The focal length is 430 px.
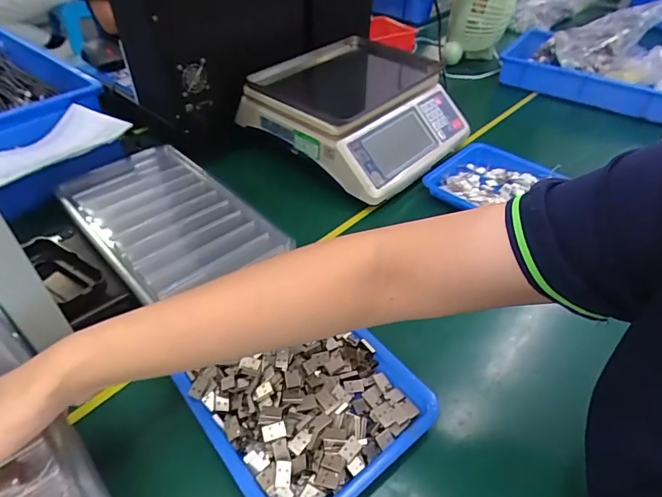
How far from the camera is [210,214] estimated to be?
0.55 metres

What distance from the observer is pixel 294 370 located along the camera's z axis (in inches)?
15.69

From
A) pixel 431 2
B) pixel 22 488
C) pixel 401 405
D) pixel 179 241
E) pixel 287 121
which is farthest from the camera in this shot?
pixel 431 2

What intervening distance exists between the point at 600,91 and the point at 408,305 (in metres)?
0.79

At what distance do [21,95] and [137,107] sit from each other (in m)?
0.20

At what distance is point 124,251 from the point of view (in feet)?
1.65

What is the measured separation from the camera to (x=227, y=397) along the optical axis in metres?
0.37

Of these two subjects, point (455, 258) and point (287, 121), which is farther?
point (287, 121)

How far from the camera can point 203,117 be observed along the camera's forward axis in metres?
0.69

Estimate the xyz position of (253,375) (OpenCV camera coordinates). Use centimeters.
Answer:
(-6.8, 11.3, 38.8)

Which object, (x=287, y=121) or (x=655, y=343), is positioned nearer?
(x=655, y=343)

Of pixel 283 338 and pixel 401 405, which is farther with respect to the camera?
pixel 401 405

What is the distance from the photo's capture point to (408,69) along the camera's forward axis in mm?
806

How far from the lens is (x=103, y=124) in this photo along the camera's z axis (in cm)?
63.4

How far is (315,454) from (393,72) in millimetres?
693

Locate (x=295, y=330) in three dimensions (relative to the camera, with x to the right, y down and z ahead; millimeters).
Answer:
(-25, 59, 312)

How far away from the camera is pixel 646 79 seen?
838mm

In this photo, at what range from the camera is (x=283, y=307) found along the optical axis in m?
0.30

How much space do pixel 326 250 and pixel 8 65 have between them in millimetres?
878

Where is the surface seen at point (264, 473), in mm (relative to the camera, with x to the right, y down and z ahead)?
(-52, 178, 344)

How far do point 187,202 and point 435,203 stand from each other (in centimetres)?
37.4

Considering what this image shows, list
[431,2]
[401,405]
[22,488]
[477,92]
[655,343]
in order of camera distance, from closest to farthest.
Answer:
1. [655,343]
2. [22,488]
3. [401,405]
4. [477,92]
5. [431,2]

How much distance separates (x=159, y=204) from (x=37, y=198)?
0.14 m
